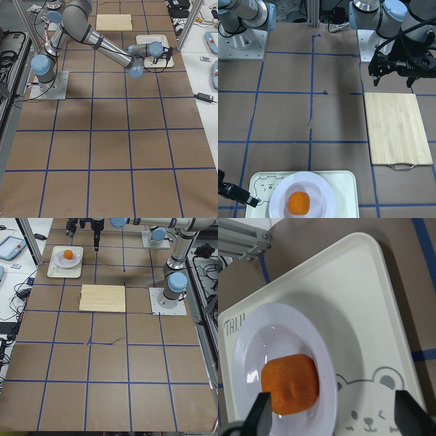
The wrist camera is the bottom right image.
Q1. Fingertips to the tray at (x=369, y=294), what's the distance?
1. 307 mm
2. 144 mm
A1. 2

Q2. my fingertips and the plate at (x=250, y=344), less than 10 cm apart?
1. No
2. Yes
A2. 1

